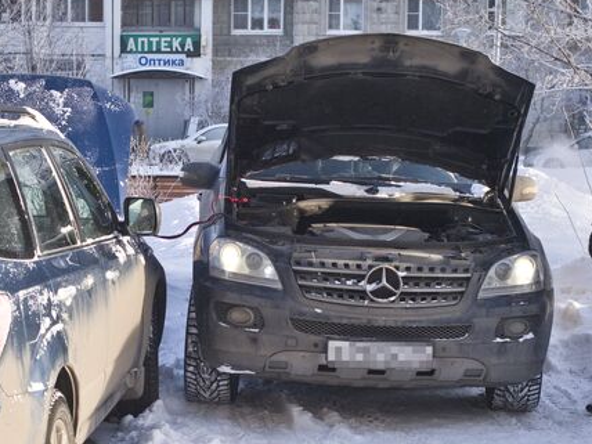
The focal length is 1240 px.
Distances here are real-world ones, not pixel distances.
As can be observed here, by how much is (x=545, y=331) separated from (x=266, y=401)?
1711mm

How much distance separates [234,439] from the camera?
6.36 meters

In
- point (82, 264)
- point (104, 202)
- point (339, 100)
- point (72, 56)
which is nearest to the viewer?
point (82, 264)

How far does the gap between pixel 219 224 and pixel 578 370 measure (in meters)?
2.84

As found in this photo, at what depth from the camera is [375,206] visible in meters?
7.82

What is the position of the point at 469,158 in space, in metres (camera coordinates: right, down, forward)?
(1.12, -0.41, 8.06)

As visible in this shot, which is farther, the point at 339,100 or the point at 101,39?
the point at 101,39

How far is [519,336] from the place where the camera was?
21.7 feet

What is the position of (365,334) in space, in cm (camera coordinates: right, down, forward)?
(37, 59, 646)

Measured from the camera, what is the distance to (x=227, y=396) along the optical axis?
6952 millimetres

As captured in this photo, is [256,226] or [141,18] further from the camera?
[141,18]

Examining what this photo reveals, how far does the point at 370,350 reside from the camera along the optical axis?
253 inches

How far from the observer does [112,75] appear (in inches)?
1890

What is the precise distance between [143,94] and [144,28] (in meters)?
2.56

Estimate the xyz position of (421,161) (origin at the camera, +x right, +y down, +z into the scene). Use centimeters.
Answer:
(82, -40, 813)

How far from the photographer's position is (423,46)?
23.6 ft

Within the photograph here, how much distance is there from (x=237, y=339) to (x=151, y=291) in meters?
0.56

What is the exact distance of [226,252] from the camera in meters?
6.70

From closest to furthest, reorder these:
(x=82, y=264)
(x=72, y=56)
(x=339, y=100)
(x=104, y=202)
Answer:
(x=82, y=264) < (x=104, y=202) < (x=339, y=100) < (x=72, y=56)

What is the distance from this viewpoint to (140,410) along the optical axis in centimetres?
679

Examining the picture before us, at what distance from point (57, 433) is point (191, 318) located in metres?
2.31

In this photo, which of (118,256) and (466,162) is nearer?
(118,256)

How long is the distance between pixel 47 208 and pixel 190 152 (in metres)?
24.3
